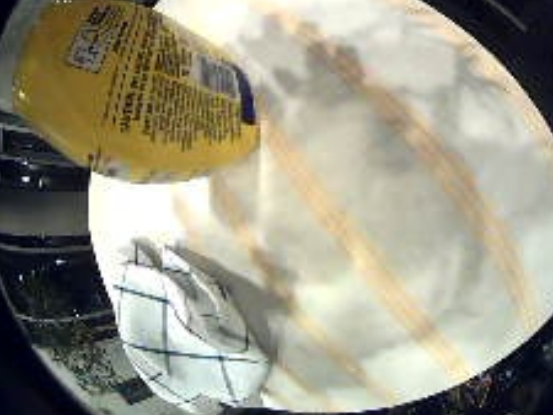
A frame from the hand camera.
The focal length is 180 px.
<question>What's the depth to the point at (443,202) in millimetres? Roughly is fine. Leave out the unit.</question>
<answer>71</answer>
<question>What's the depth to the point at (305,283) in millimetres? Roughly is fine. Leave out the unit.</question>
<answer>120</answer>
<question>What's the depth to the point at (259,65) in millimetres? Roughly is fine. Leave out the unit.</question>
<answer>117</answer>
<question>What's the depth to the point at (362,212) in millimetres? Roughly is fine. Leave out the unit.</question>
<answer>95</answer>
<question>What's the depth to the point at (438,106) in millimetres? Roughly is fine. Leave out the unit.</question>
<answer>62</answer>
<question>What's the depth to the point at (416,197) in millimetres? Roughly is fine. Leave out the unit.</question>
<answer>78</answer>
